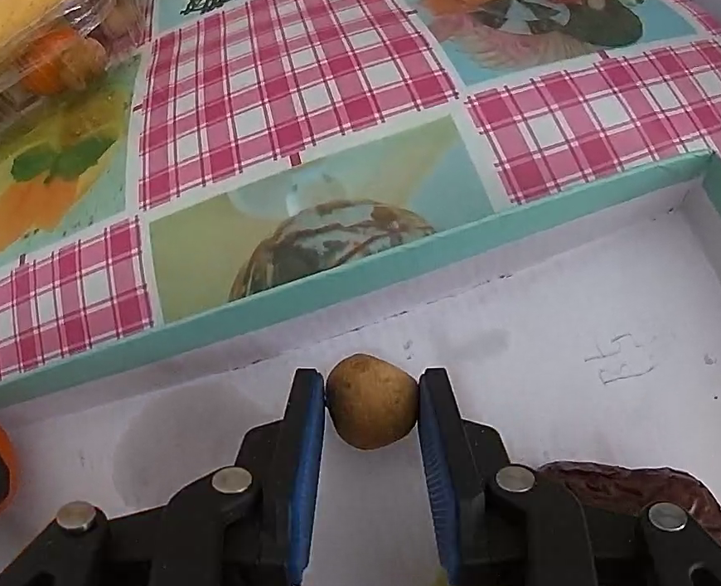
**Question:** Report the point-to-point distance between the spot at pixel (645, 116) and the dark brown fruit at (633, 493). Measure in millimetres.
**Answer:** About 126 millimetres apart.

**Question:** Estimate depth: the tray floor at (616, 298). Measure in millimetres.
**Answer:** I'd say 135 millimetres.

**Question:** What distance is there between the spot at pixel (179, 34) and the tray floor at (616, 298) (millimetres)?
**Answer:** Approximately 233 millimetres.

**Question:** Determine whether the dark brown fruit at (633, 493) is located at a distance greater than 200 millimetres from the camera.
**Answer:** No

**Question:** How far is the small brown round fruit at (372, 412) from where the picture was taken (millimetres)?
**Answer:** Approximately 117 millimetres.

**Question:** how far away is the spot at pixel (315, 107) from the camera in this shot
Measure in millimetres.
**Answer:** I'd estimate 175 millimetres.

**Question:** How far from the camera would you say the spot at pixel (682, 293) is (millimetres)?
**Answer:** I'd estimate 131 millimetres.

